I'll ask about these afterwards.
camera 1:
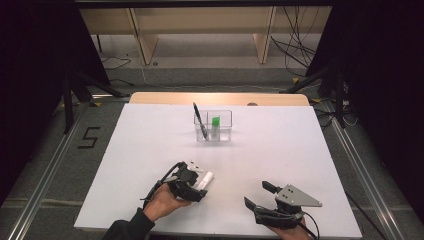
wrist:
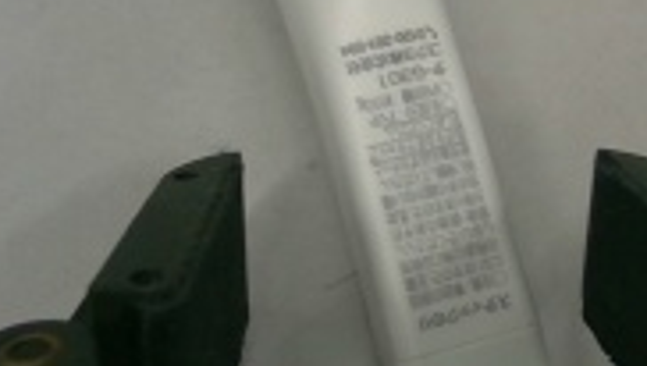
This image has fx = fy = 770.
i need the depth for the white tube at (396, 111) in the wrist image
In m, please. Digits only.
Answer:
0.099
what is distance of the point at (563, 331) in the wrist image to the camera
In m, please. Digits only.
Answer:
0.116
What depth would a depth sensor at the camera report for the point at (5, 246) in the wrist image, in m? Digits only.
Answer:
0.116
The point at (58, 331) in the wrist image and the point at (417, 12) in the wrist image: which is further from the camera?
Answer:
point at (417, 12) in the wrist image
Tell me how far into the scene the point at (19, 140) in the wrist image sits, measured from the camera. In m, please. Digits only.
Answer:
0.119
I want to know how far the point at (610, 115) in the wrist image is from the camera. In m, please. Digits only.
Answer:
0.124
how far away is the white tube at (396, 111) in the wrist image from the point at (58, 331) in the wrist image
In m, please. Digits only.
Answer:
0.050
